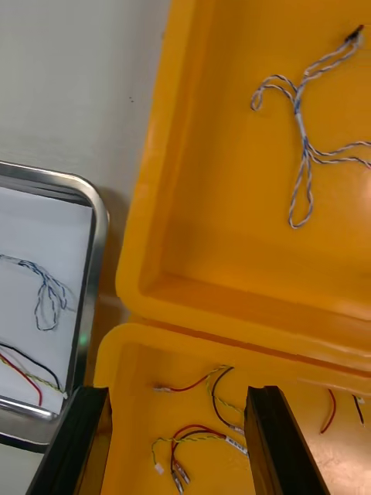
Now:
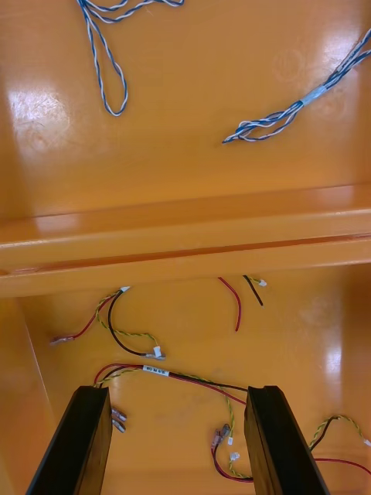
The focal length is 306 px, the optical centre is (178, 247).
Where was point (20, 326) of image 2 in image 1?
[135, 365]
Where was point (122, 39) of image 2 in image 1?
[322, 177]
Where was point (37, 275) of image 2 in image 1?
[214, 347]
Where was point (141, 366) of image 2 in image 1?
[224, 437]
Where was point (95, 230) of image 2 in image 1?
[270, 324]
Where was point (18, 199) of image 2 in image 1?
[183, 263]
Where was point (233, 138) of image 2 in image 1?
out of view
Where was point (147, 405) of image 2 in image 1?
[212, 474]
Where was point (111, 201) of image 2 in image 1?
[260, 291]
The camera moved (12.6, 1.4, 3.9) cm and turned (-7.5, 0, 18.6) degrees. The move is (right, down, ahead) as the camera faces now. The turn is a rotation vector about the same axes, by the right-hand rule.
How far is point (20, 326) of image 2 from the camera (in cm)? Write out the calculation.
Same point in image 1: (135, 365)
Lens distortion: small
Without the rotation = (135, 365) rotated by (7.5, 0, -18.6) degrees = (169, 329)
Disparity in x = 169 - 20 = 149 px
Pixels from centre = 169 - 178 = -9 px
Depth = (focal length * move right - pixels from centre * move ahead) / disparity = (306 * 12.6 - (-9) * 3.9) / 149 = (3855.6 - (-35.1)) / 149 = 3890.7 / 149 = 26.1 cm
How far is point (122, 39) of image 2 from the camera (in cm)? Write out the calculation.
Same point in image 1: (322, 177)
Lens distortion: small
Without the rotation = (322, 177) rotated by (7.5, 0, -18.6) degrees = (291, 89)
Disparity in x = 291 - 122 = 169 px
Pixels from centre = 291 - 178 = 113 px
Depth = (focal length * move right - pixels from centre * move ahead) / disparity = (306 * 12.6 - 113 * 3.9) / 169 = (3855.6 - 440.7) / 169 = 3414.9 / 169 = 20.2 cm
